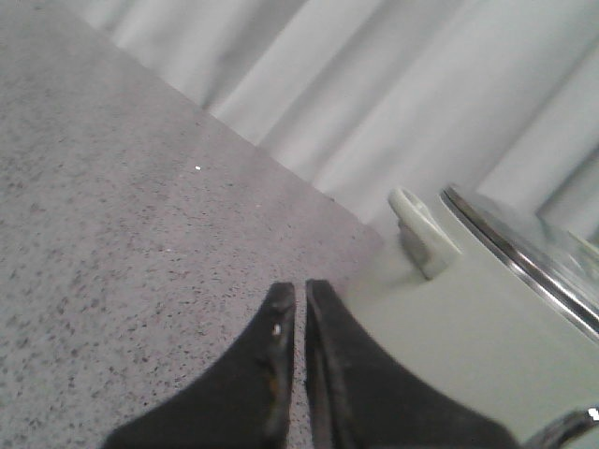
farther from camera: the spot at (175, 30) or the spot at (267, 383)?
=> spot at (175, 30)
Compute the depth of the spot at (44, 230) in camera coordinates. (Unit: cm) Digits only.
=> 26.7
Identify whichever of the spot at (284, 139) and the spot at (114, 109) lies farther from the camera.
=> spot at (284, 139)
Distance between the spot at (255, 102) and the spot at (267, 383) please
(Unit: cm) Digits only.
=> 61.7
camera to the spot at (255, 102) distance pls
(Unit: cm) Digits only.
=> 65.7
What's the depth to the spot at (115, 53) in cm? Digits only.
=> 62.5
